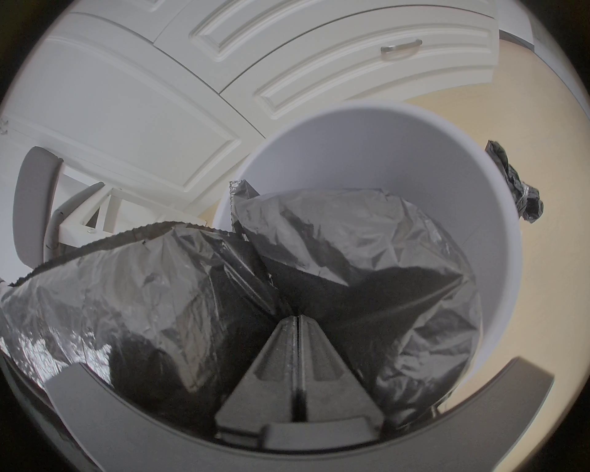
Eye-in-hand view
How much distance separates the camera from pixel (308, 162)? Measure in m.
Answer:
About 0.163 m
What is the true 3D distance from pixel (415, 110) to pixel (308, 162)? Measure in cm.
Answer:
About 11.3 cm
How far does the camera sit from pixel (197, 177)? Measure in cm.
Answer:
About 45.8 cm
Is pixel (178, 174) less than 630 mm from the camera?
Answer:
Yes
